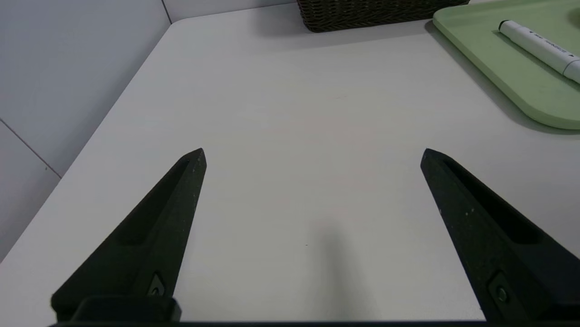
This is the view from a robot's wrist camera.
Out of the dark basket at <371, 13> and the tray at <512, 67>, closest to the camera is the tray.
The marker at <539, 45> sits 309 mm from the camera.
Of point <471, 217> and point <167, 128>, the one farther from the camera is point <167, 128>.
